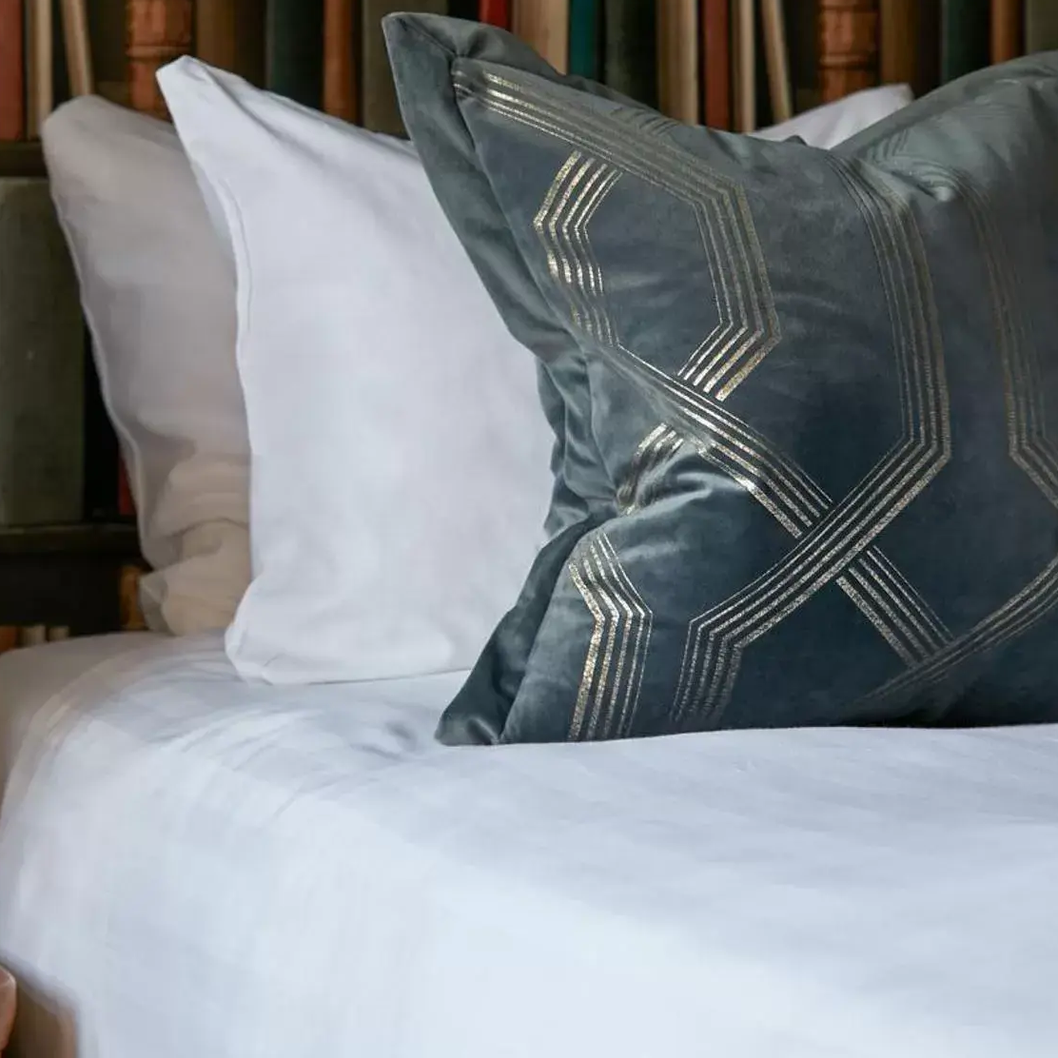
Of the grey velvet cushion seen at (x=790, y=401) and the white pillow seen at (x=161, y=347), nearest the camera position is the grey velvet cushion.
